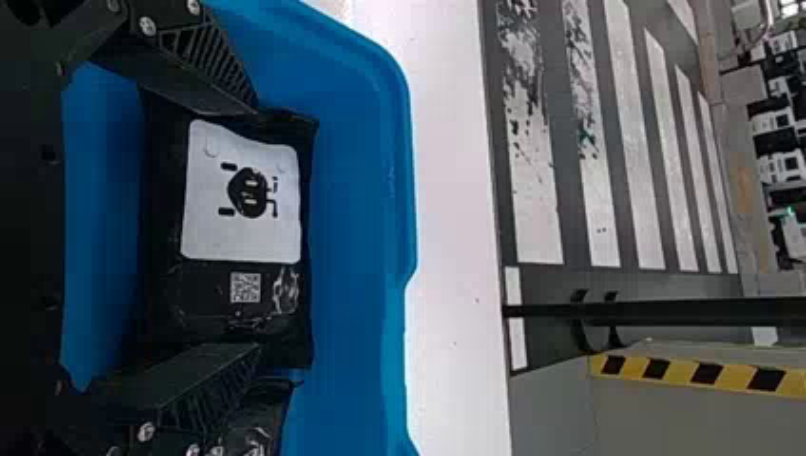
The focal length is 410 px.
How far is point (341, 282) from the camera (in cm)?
21.5
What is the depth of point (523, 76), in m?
2.07
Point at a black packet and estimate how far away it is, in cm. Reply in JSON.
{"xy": [225, 238], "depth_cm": 18.8}
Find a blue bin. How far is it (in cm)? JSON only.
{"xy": [326, 75], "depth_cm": 21.6}
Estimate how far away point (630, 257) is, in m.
2.68
